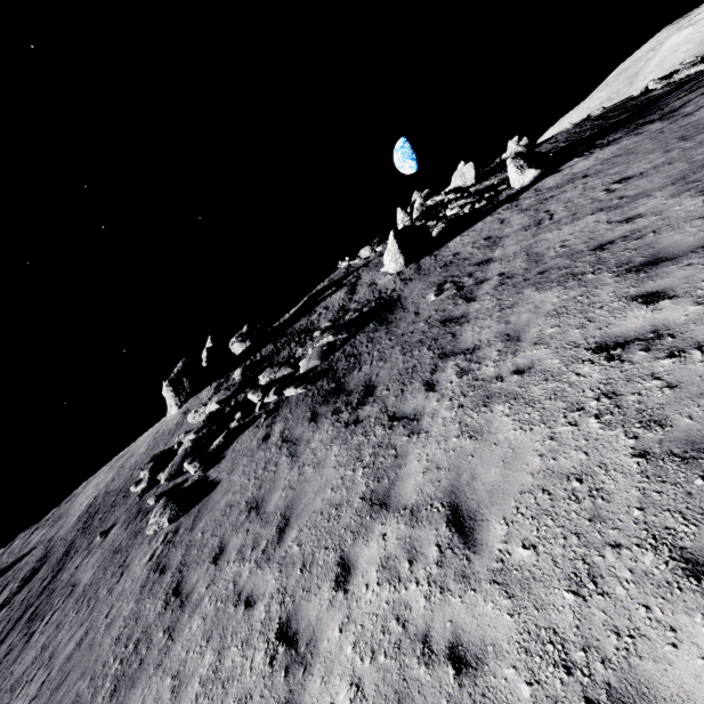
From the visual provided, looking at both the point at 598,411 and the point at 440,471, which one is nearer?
the point at 598,411

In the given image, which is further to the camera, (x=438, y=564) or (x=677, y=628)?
(x=438, y=564)

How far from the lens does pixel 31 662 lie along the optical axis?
29.8 feet

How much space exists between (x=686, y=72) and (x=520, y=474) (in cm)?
4243

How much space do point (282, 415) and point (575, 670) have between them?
1051 centimetres

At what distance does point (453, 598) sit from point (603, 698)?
1.45 m

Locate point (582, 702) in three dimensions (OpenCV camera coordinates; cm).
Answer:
(149, 227, 236)

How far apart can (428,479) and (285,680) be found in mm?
2951

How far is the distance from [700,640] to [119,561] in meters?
13.1

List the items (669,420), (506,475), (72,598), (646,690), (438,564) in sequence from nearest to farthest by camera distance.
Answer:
(646,690) → (669,420) → (438,564) → (506,475) → (72,598)

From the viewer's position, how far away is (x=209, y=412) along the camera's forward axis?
56.1 ft

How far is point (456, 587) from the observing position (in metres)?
3.68

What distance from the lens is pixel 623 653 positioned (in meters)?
2.40

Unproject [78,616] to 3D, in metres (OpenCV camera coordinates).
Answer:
(-7.04, 6.81, 9.52)

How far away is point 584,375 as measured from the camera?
15.8 ft

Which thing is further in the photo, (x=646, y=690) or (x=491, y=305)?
(x=491, y=305)

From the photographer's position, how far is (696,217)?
20.3 feet

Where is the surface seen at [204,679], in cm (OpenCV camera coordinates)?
(-209, 465, 525)

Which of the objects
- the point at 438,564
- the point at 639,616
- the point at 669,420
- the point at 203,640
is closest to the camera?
the point at 639,616

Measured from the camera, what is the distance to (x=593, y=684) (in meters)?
2.39

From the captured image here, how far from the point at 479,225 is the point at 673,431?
56.7ft

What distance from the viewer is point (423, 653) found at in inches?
134

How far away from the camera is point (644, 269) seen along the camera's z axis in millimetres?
5877
